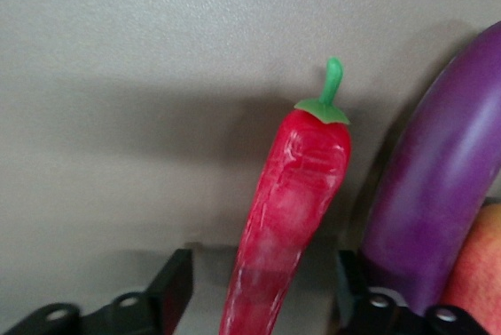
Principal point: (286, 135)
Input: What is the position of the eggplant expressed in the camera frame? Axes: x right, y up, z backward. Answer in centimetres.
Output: (6.3, 0.2, -12.1)
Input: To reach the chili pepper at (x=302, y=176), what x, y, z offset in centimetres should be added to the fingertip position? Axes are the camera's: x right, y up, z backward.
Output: (1.7, 4.7, 3.3)
